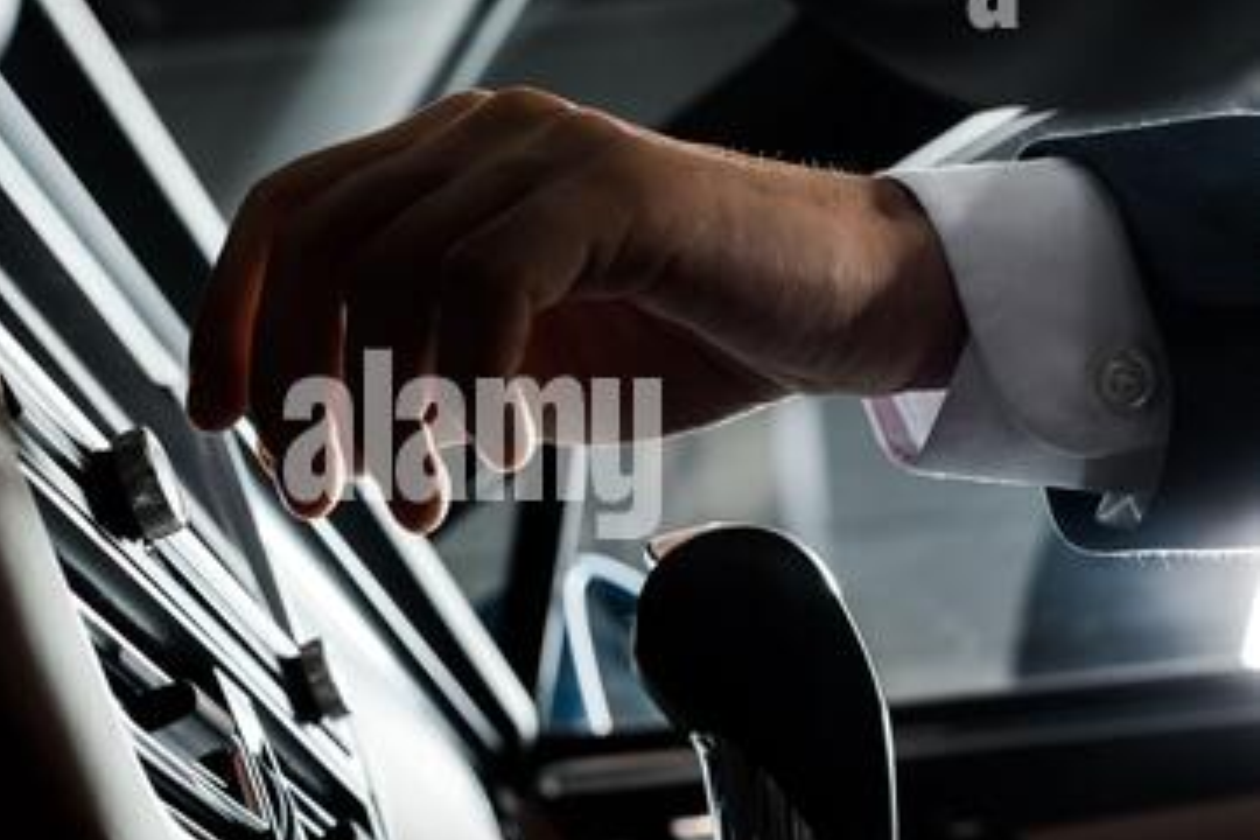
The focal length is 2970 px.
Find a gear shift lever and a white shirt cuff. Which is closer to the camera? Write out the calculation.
Gear shift lever: pixel (778, 743), depth ≈ 66.5 cm
White shirt cuff: pixel (1037, 337), depth ≈ 80.6 cm
Comparison: 66.5 < 80.6
Answer: gear shift lever
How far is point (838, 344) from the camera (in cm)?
75.3
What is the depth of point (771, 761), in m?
0.67
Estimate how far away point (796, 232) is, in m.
0.71
